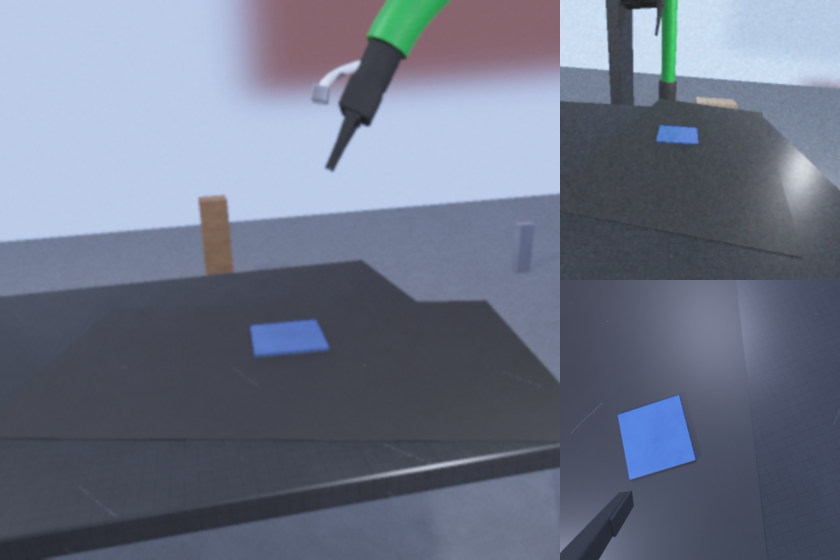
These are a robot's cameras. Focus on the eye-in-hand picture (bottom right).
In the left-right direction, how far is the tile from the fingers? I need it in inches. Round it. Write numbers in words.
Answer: left by four inches
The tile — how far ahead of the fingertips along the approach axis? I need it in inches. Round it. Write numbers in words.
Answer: ten inches
